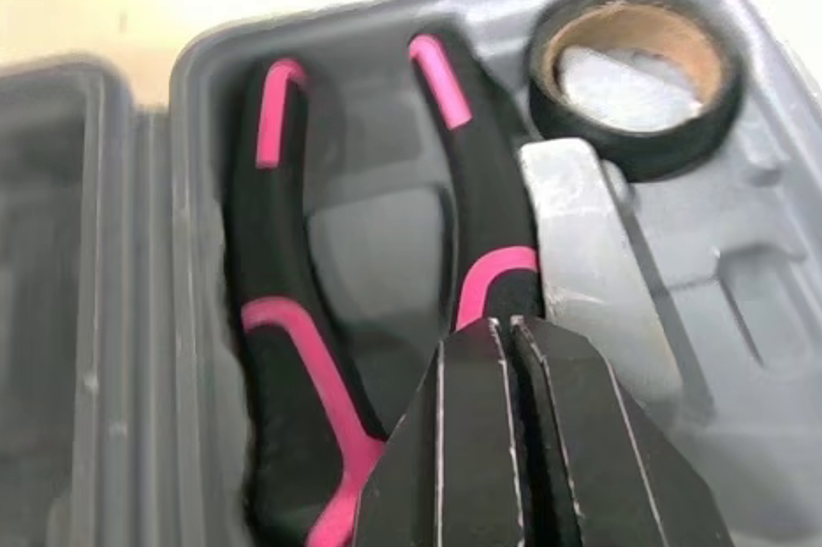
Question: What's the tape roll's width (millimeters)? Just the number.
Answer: 41

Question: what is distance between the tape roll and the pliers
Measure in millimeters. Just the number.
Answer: 89

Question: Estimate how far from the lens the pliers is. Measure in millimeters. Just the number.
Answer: 106

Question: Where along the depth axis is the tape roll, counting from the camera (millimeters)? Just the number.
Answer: 135

